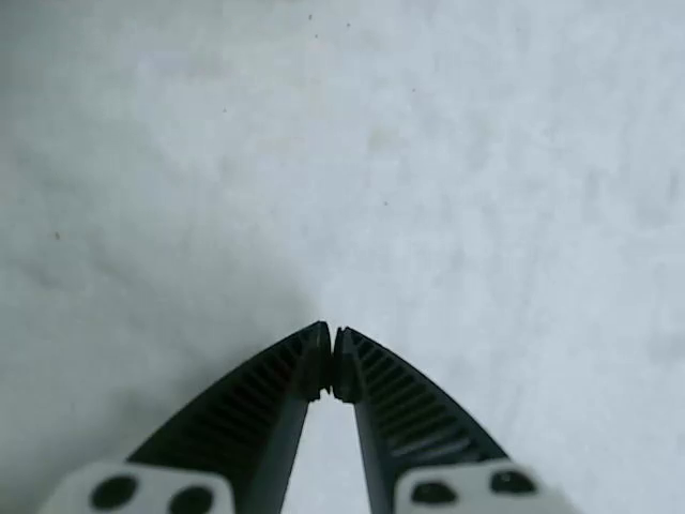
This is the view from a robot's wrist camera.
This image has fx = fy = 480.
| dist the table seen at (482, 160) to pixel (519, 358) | 0.070 meters |
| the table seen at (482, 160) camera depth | 0.170 meters |
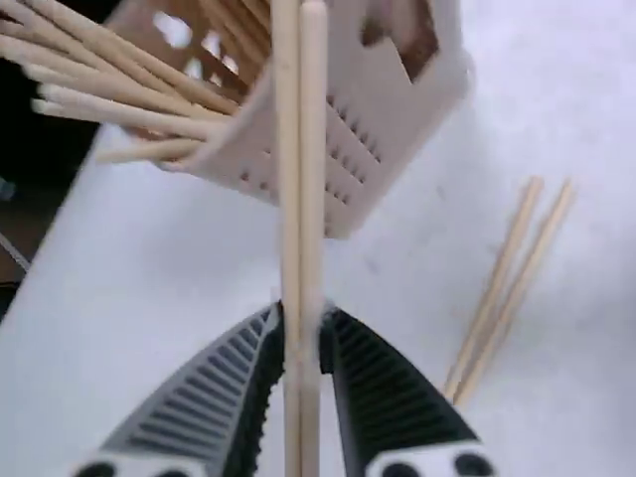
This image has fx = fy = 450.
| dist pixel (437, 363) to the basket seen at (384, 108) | 0.149 meters |
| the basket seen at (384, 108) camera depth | 0.240 meters |
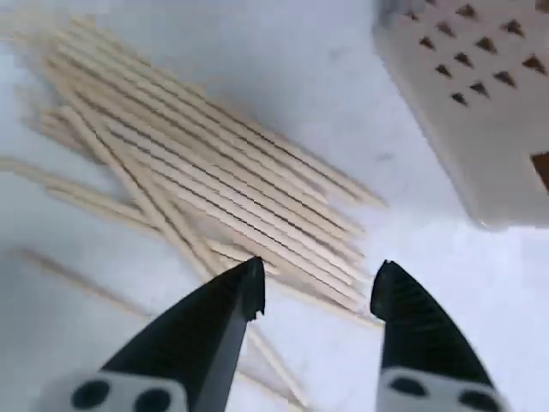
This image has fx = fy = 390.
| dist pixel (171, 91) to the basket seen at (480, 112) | 0.152 meters |
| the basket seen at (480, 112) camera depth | 0.185 meters |
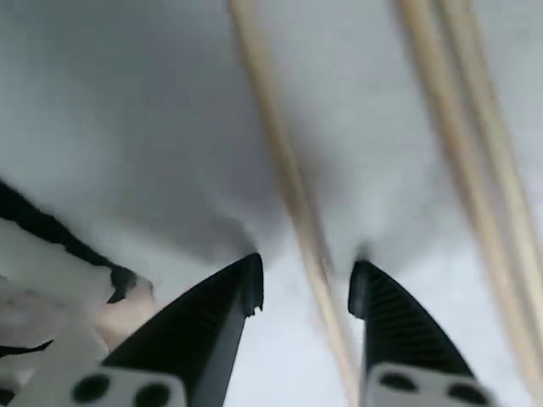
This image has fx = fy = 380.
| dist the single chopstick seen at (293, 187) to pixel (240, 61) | 0.042 meters |
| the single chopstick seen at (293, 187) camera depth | 0.126 meters |
